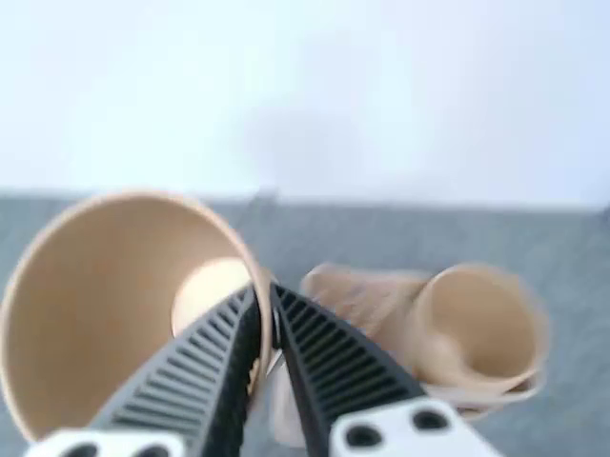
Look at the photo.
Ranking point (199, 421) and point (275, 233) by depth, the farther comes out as point (275, 233).
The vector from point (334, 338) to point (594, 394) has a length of 50.3 centimetres.
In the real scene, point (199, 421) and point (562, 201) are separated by 63.4 centimetres, point to point.
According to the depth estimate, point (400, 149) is 49.4 centimetres from the camera.
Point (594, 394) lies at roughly 46.8 centimetres from the camera.
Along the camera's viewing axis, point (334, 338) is 10.3 centimetres out.
